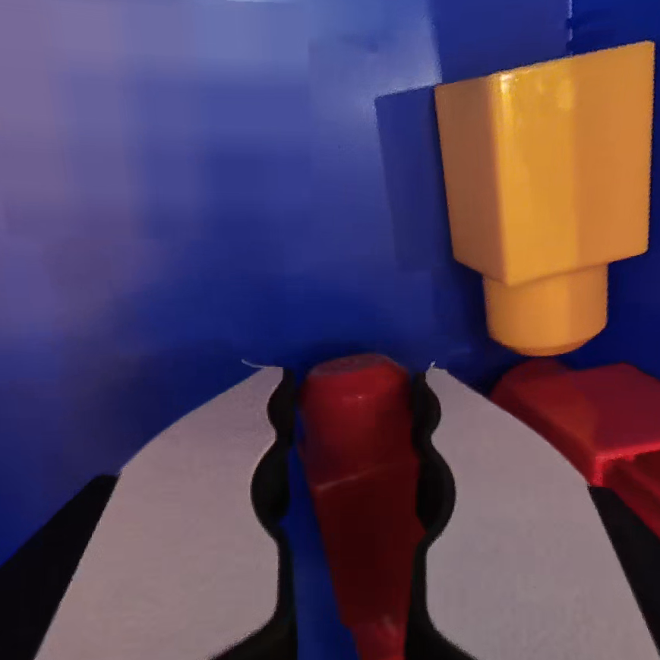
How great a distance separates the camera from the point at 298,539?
0.16 m

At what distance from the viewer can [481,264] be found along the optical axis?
13.3 cm

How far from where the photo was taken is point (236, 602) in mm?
70

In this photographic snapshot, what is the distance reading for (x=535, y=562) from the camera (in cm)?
7.5
